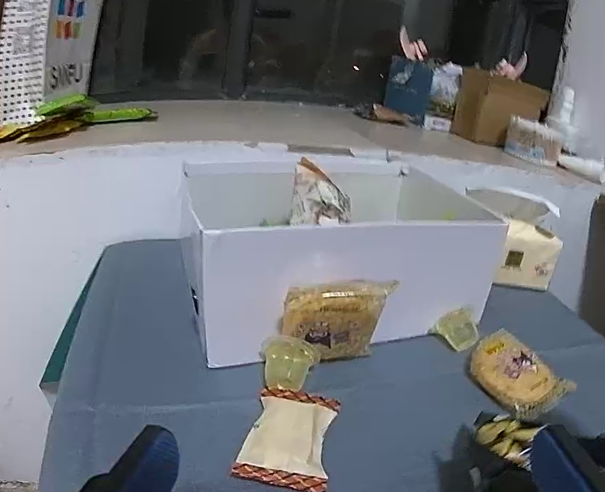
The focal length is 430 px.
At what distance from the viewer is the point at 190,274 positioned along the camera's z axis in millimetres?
396

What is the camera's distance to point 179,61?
3.217ft

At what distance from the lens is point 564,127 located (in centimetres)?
82.6

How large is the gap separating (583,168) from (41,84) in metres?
1.061

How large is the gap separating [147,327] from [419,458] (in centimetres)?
26.6

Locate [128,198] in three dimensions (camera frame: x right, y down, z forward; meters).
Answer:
(-0.228, -0.067, 0.528)

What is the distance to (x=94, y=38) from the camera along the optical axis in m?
0.875

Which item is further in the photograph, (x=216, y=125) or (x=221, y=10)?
(x=221, y=10)

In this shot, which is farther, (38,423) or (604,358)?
(38,423)

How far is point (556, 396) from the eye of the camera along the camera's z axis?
314 mm

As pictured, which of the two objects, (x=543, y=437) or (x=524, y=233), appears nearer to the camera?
(x=543, y=437)

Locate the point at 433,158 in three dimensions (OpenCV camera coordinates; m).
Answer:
(0.189, -0.133, 0.604)

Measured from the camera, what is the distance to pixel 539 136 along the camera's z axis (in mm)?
718

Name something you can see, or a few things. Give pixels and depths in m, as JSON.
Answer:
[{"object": "snack bag", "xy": [320, 194], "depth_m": 0.412}, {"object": "yellow noodle pack", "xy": [334, 317], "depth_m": 0.323}, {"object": "white box", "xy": [344, 255], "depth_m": 0.330}, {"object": "tissue pack", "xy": [529, 257], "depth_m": 0.499}, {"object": "paper bag", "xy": [51, 17], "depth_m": 0.621}]

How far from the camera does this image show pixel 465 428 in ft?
0.963

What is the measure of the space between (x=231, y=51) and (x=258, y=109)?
241 mm

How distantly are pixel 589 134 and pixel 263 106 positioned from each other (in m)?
0.736

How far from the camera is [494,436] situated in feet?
0.760
